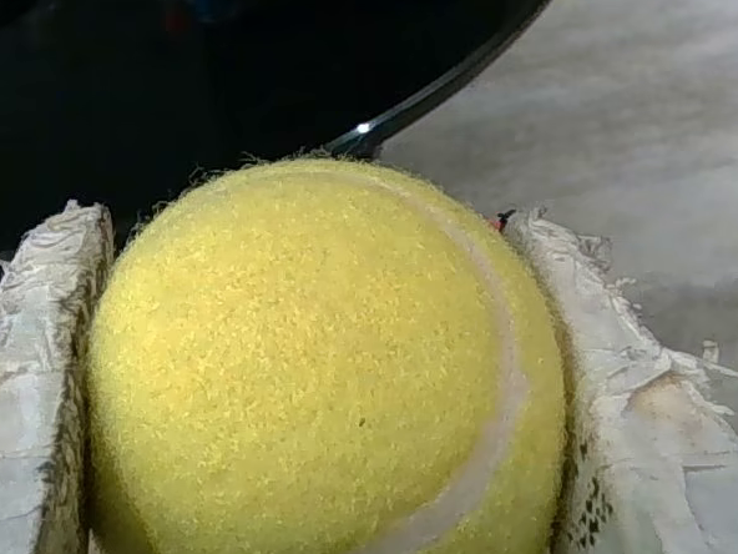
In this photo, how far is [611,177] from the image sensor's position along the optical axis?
39.77 inches

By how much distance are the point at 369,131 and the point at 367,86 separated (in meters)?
0.036

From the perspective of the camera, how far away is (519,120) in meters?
1.070

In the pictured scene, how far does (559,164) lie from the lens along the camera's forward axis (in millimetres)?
1024

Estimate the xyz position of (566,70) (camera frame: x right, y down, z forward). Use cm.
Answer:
(25.7, -27.6, 113.3)

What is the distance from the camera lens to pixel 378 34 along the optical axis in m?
0.481

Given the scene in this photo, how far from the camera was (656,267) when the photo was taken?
929 millimetres

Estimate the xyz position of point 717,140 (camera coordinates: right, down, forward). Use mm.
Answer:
(415, -166, 1055)

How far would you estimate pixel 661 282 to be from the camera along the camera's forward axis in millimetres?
917

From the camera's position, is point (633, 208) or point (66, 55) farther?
point (633, 208)

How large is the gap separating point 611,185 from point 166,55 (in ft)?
2.200

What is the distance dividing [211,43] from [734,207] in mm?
719

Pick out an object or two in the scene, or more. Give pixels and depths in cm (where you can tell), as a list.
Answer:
- table (137, 81): 45.2 cm
- tennis ball (323, 417)

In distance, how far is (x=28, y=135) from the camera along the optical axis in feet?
1.390

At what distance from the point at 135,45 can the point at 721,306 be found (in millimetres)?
681

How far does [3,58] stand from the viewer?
466 mm
